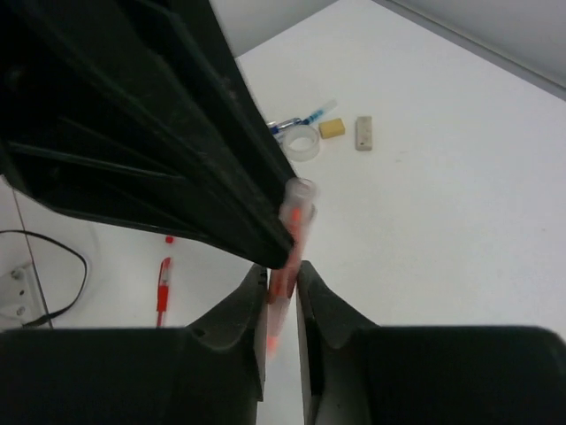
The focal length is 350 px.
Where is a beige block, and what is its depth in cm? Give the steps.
Pixel: (332, 128)
Opposite edges: (320, 131), (344, 125)
Size in the image = √((344 − 320)² + (131 − 125)²) = 25 px
True size ≈ 3.4 cm
Distance from the camera = focal length × true size / size in the image = 350 × 3.4 / 25 = 47.6 cm
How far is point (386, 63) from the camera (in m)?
0.550
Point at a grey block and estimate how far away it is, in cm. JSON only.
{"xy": [363, 133], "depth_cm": 47.1}
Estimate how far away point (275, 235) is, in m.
0.098
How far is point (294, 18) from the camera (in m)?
0.730
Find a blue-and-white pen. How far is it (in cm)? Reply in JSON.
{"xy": [305, 118], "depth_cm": 51.5}
